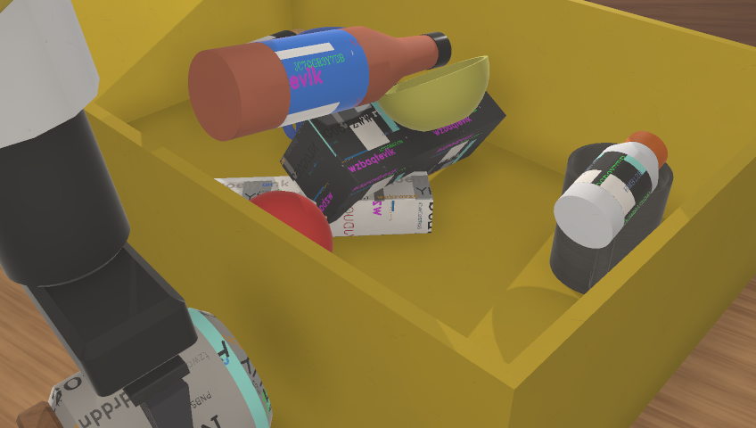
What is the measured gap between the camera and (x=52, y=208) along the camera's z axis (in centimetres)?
25.5

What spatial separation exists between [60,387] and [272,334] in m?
0.11

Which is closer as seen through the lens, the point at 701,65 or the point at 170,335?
the point at 170,335

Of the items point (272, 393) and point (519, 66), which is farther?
point (519, 66)

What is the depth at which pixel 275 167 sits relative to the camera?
720mm

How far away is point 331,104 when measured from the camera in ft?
1.71

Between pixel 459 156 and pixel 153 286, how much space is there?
481mm

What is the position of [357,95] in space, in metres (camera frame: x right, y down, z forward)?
(-0.015, -0.087, 0.537)

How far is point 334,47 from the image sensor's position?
51.6 cm

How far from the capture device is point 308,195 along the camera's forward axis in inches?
23.99

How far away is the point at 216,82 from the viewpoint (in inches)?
18.53

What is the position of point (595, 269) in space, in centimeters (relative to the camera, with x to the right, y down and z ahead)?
(15.3, 3.9, 51.0)

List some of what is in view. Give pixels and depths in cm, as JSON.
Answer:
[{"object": "bottle", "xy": [302, 77], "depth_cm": 49.0}, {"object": "box", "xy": [375, 152], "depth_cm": 58.7}]

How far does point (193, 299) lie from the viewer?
1.523ft

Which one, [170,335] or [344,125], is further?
[344,125]

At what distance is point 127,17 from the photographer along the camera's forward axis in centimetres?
74.3

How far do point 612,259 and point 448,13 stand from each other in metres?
0.32

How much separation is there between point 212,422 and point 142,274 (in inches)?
3.68
